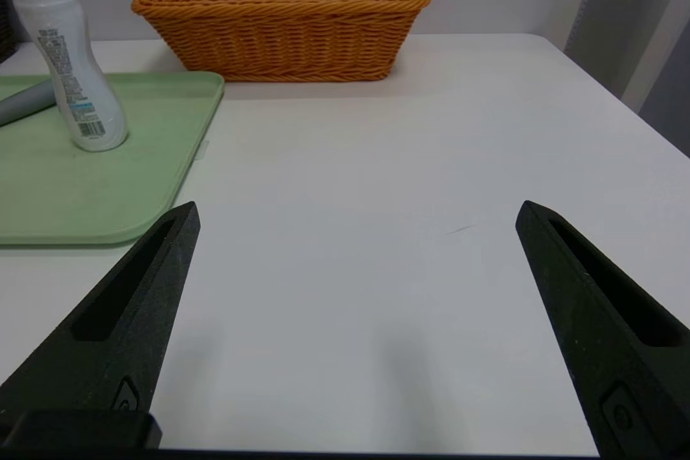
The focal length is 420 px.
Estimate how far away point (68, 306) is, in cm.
23.3
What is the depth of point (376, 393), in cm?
19.0
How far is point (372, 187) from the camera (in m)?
0.31
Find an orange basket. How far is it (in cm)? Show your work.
Location: (256, 40)
Opposite edges: (165, 40), (403, 40)
Span in pixels = 403 - 165 = 238 px
True span ≈ 24.1 cm
Distance from the camera = focal length * true span / span in pixels = 420 * 24.1 / 238 = 42.5 cm
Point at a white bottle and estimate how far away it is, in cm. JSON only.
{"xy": [54, 20], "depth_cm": 28.5}
